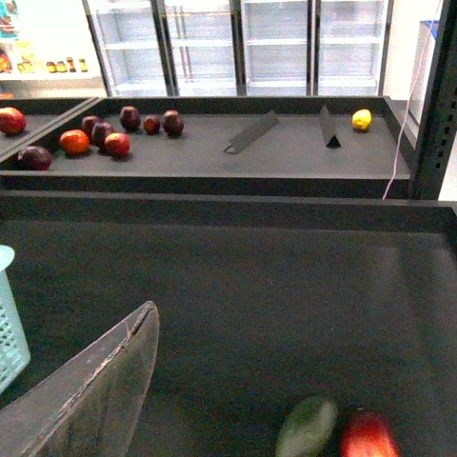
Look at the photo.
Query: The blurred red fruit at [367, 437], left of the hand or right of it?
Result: right
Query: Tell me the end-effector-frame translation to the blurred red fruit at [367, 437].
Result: 9 centimetres right, 34 centimetres down, 17 centimetres forward
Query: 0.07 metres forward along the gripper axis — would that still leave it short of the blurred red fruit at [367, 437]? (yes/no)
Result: yes
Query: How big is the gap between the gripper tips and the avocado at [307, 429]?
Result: 39 centimetres
